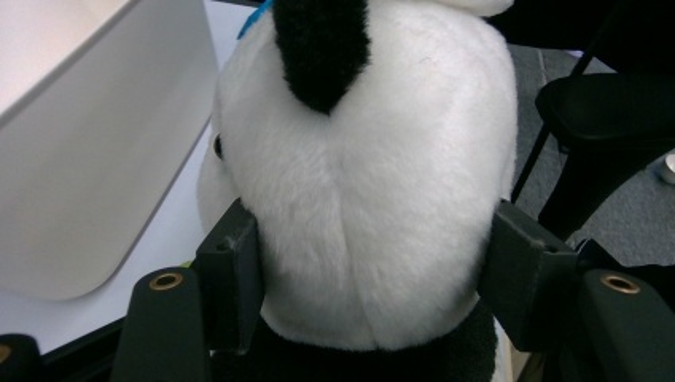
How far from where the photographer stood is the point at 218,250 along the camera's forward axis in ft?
0.230

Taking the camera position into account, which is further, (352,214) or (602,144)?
(602,144)

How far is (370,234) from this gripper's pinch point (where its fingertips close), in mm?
22

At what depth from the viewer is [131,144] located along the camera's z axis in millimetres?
232

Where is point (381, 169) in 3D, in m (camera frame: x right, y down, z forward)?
(0.010, -0.005, 0.081)

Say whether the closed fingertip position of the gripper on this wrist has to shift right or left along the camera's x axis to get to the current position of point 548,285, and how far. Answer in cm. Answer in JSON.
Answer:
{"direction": "right", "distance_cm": 3.2}

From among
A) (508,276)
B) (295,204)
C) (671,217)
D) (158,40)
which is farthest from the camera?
(671,217)

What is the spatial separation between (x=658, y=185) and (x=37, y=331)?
1.680m

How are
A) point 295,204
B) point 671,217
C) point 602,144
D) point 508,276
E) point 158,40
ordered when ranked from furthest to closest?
point 671,217, point 602,144, point 158,40, point 295,204, point 508,276

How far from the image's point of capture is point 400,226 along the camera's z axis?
3.57 inches

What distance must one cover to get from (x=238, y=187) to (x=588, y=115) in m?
0.374

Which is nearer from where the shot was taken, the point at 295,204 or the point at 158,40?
the point at 295,204

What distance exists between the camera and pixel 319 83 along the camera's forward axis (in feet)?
0.303

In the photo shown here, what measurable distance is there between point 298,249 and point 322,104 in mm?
40

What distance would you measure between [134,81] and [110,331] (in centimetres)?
20.0

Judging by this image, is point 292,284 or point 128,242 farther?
point 128,242

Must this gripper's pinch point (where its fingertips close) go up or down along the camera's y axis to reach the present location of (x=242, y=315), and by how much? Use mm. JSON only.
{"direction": "down", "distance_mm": 19}

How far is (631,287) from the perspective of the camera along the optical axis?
0.206 ft

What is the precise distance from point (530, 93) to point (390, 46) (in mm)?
1654

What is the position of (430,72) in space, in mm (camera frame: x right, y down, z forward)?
(21, -27, 78)

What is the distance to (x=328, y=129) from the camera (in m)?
0.094

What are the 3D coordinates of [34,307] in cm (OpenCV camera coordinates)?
(-21.3, 8.2, 24.1)

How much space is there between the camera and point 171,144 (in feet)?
0.926

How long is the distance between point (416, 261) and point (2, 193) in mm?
186

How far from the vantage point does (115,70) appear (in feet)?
0.657

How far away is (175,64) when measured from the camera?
10.20 inches

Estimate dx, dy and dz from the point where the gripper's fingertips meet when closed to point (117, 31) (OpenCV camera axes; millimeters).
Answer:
(-134, -98, 79)
